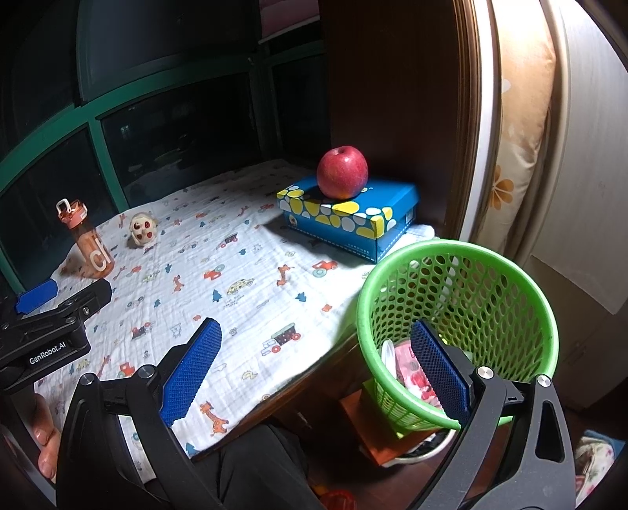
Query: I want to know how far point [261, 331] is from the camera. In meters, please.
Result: 0.306 meters.
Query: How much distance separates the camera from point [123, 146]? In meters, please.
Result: 0.541 meters.
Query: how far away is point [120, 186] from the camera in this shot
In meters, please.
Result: 0.583 meters.
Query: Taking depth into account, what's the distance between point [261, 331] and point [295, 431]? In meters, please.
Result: 0.261 meters.
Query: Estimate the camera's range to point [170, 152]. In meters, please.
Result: 0.667 meters.
